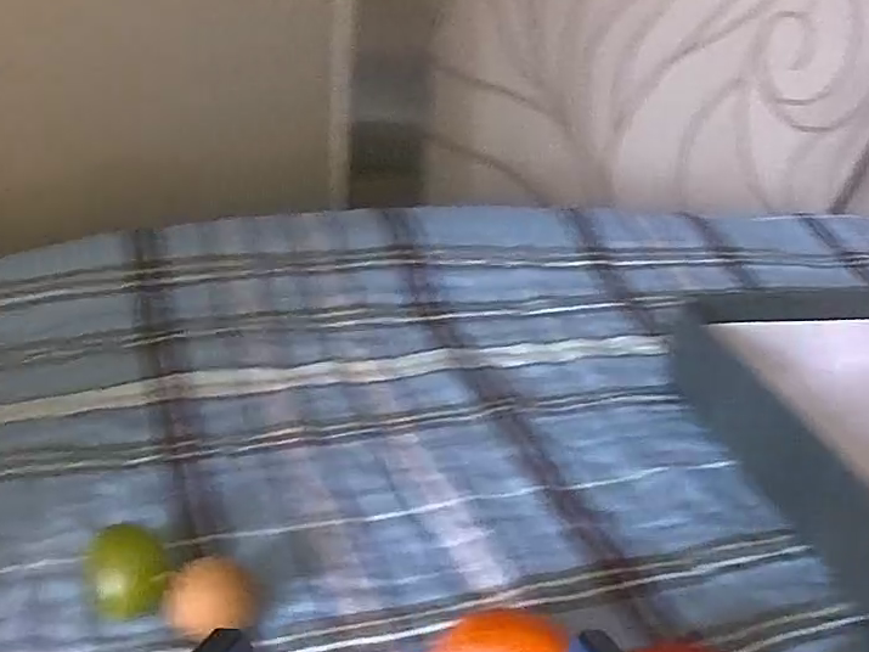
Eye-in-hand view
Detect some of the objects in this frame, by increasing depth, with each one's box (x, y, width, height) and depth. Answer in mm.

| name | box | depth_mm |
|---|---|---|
| brown egg | [162, 556, 97, 84] | 248 |
| green lime | [85, 523, 84, 96] | 254 |

